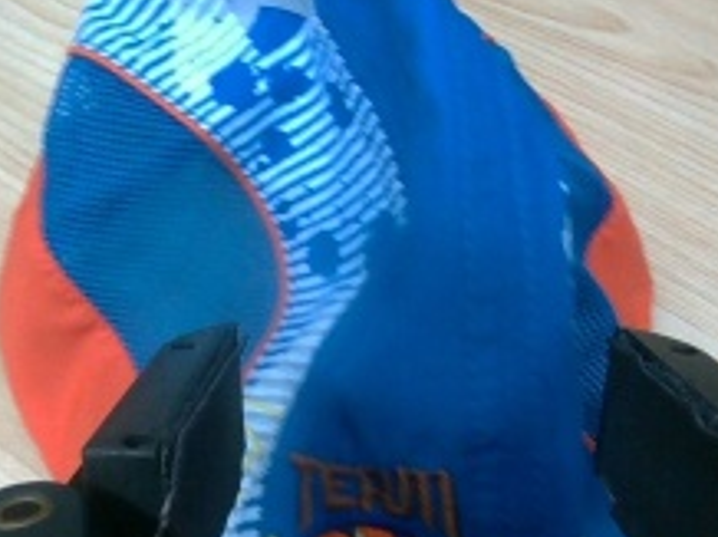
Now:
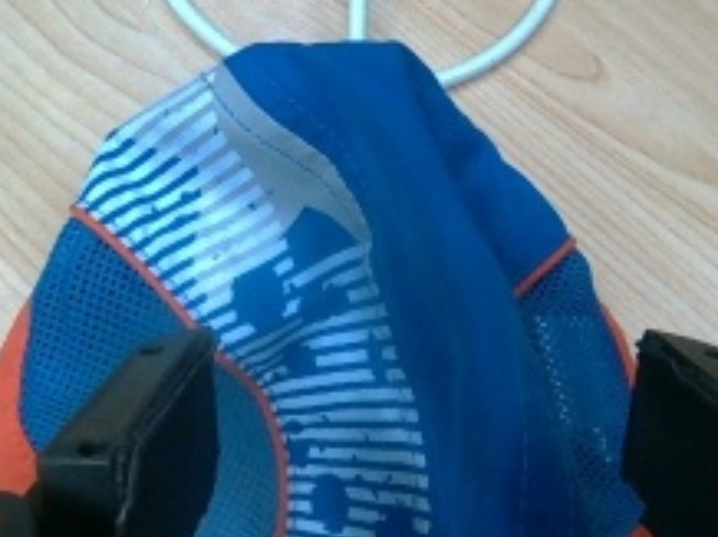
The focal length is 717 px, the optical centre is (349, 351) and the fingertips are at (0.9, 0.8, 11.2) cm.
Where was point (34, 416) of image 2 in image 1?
[60, 228]
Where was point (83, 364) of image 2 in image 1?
[98, 174]
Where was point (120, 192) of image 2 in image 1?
[107, 29]
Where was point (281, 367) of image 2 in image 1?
[262, 155]
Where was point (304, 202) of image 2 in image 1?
[259, 2]
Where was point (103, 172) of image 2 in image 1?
[92, 17]
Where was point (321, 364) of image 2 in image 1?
[296, 144]
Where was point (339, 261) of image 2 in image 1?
[295, 45]
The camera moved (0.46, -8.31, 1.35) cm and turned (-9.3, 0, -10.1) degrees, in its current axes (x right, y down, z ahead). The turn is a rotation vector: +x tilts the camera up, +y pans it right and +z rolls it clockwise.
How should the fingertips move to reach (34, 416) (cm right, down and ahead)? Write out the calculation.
Same point in image 1: (60, 228)
Lens distortion: small
With the camera's turn undone = (60, 228) rotated by (9.3, 0, 10.1) degrees = (84, 52)
Parallax in y = 52 - 416 = -364 px
Pixels from centre = 52 - 351 = -299 px
Depth = (focal length × move down - pixels from centre × move ahead) / parallax = (717 × (-8.31) - (-299) × 1.35) / (-364) = (-5958.27 - (-403.65)) / (-364) = -5554.62 / (-364) = 15.3 cm
Right of the camera = (x - centre x) × depth / focal length = (34 - 349) × 15.3 / 717 = -6.7 cm
Down from the camera = (y - centre y) × depth / focal length = (416 - 351) × 15.3 / 717 = 1.4 cm
Offset = (right, down, depth) - fingertips = (-6.7, 1.4, 15.3) - (0.9, 0.8, 11.2) = (-7.6, 0.6, 4.1) cm
Between the fingers? no
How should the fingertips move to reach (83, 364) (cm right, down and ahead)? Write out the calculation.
Same point in image 1: (98, 174)
Lens distortion: small
With the camera's turn undone = (98, 174) rotated by (9.3, 0, 10.1) degrees = (130, 0)
Parallax in y = 0 - 364 = -364 px
Pixels from centre = 0 - 351 = -351 px
Depth = (focal length × move down - pixels from centre × move ahead) / parallax = (717 × (-8.31) - (-351) × 1.35) / (-364) = (-5958.27 - (-473.85)) / (-364) = -5484.42 / (-364) = 15.1 cm
Right of the camera = (x - centre x) × depth / focal length = (83 - 349) × 15.1 / 717 = -5.6 cm
Down from the camera = (y - centre y) × depth / focal length = (364 - 351) × 15.1 / 717 = 0.3 cm
Offset = (right, down, depth) - fingertips = (-5.6, 0.3, 15.1) - (0.9, 0.8, 11.2) = (-6.5, -0.5, 3.9) cm
Between the fingers? no
